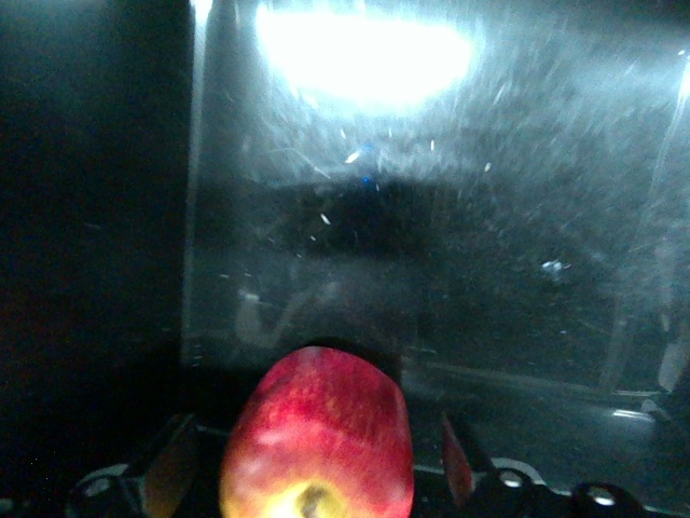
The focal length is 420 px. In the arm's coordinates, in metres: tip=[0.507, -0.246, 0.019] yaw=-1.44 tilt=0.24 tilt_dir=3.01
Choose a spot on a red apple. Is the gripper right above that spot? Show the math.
Red apple: pixel (318, 438)
Spot straight below the gripper: (322, 421)
Error right in the picture: about 0.002 m
Error up in the picture: about 0.015 m (measured parallel to the ground, though from here the point appears below the landing spot)
Picture right, in the arm's axes = (cos(yaw), sin(yaw)) = (cos(-1.44), sin(-1.44)) = (0.130, -0.991)
Picture up, in the arm's axes = (-sin(yaw), cos(yaw)) = (0.991, 0.130)
Move = error right * picture right + error up * picture up = 0.002 * (0.130, -0.991) + 0.015 * (0.991, 0.130) = (0.015, 0.000) m
Goal = tip + move = (0.507, -0.246) + (0.015, 0.000) = (0.522, -0.246) m
Length of the move = sqrt(0.015^2 + 0.000^2) = 0.015 m
Lined up (within 0.02 m)? 0.015 < 0.02, so yes
